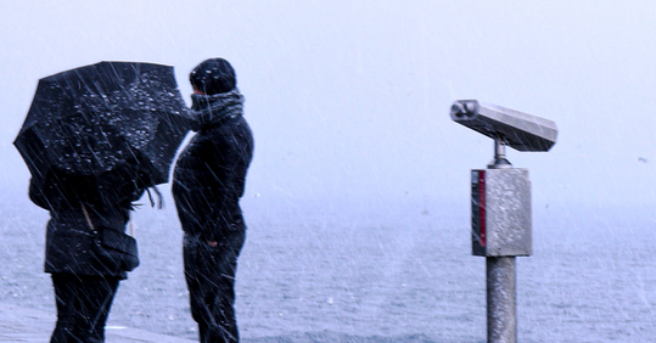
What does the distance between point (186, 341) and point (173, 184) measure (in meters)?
7.81

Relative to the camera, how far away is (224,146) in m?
15.6

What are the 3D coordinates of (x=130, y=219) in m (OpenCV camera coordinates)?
(-0.95, 0.23, 15.05)

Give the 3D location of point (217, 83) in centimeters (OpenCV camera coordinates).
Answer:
(-55, -44, 1557)

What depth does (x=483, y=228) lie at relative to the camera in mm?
14511

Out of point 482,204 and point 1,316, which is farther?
point 1,316

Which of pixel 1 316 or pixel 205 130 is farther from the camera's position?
pixel 1 316

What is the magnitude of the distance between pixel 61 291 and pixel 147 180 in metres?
0.71

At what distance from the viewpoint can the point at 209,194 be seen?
51.5 feet

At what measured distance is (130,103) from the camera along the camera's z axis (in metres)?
14.6

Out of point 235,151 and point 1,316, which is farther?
point 1,316

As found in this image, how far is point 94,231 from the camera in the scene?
14818 millimetres

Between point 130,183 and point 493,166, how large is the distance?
1745 mm

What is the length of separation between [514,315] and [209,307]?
1.76 m

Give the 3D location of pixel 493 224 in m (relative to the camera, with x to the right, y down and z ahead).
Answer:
(0.77, 0.25, 14.49)

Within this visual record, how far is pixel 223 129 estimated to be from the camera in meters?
15.6

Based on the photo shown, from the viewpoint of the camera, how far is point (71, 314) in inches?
590

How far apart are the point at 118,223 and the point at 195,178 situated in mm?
797

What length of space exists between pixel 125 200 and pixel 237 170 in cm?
80

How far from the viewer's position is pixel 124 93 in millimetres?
14669

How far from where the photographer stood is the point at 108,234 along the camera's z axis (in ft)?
48.6
